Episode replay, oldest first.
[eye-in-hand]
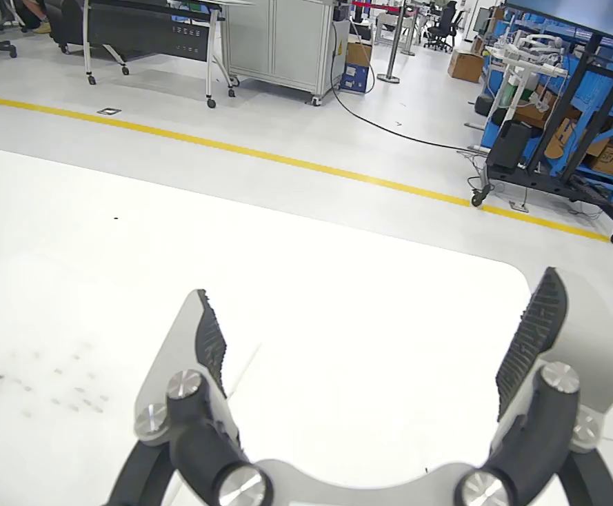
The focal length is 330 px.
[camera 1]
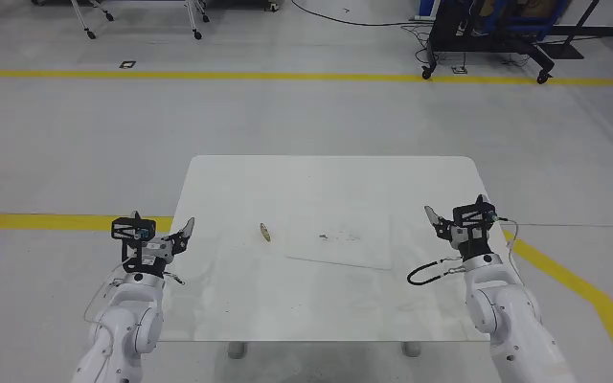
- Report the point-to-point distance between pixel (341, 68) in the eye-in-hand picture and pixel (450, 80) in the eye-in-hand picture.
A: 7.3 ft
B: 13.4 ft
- A: 7.3 ft
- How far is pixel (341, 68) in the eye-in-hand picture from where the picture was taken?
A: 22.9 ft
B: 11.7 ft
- B: 11.7 ft
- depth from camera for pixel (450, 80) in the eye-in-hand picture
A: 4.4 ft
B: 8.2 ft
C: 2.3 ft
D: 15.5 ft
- D: 15.5 ft
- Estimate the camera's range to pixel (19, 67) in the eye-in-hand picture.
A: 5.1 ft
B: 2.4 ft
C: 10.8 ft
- C: 10.8 ft
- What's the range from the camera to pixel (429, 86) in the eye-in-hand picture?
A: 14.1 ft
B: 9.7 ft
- A: 14.1 ft
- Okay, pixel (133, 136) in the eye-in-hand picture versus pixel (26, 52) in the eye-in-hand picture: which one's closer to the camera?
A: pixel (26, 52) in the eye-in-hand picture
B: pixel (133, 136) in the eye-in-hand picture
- B: pixel (133, 136) in the eye-in-hand picture
